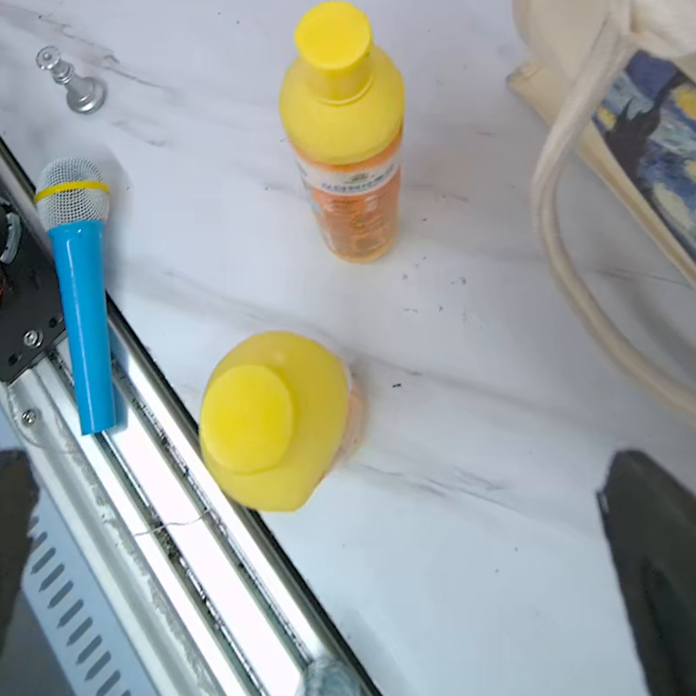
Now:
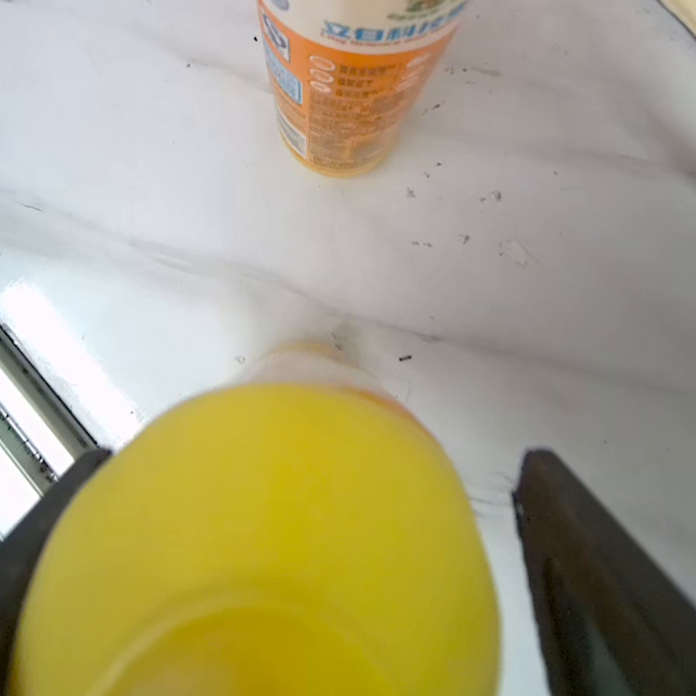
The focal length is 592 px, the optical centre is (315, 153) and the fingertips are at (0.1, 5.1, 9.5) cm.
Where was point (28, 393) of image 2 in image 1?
[159, 392]
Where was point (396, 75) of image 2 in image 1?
[362, 204]
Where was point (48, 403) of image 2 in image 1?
[170, 399]
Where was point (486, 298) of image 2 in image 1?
[453, 348]
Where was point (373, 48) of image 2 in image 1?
[344, 193]
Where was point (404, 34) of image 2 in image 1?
[356, 188]
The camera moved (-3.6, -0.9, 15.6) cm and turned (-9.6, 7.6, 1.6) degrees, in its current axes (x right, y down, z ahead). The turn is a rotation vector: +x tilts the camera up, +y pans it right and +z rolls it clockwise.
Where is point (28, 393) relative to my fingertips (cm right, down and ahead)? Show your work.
In image 1: (159, 392)
Lens distortion: small, but non-square pixels can throw off triangulation
Estimated depth ≈ 25.4 cm
Right of the camera ≈ -12.3 cm
Down from the camera ≈ 9.6 cm
From the fingertips = (right, down, depth) - fingertips = (-12.3, 9.6, 25.4) - (0.1, 5.1, 9.5) = (-12.4, 4.5, 15.9) cm
Would closing now pinch that exact spot? no
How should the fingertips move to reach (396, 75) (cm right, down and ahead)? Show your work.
In image 1: (362, 204)
Lens distortion: small
Without the rotation = (362, 204) rotated by (9.6, -7.6, -1.6) degrees = (283, 104)
Shift in x = 283 - 396 = -113 px
Pixels from centre = 283 - 315 = -32 px
Depth = (focal length · move right - pixels from centre · move ahead) / shift = (592 · (-3.6) - (-32) · 15.6) / (-113) = (-2131.2 - (-499.2)) / (-113) = -1632 / (-113) = 14.4 cm
Right of the camera = (x - centre x) · depth / focal length = (396 - 315) · 14.4 / 592 = 2.0 cm
Down from the camera = (y - centre y) · depth / focal length = (75 - 153) · 14.4 / 592 = -1.9 cm
From the fingertips = (right, down, depth) - fingertips = (2.0, -1.9, 14.4) - (0.1, 5.1, 9.5) = (1.9, -7.0, 4.9) cm
Would closing now pinch that exact spot? no
